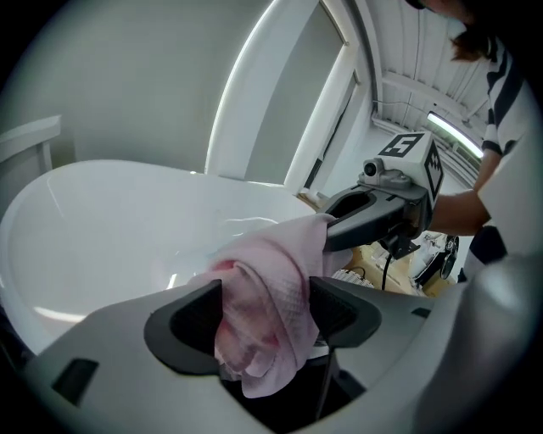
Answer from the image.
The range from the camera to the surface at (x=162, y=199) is 479 millimeters.
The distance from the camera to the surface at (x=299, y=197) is 1026 millimeters.
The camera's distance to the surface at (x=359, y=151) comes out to 2370 millimeters.
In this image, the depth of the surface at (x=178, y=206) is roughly 558 millimeters.
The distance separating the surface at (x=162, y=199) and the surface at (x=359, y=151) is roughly 3466 millimeters.
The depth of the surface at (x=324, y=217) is 124 millimeters.
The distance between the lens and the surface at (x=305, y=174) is 1381 millimeters.
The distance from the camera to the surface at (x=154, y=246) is 457 millimeters.
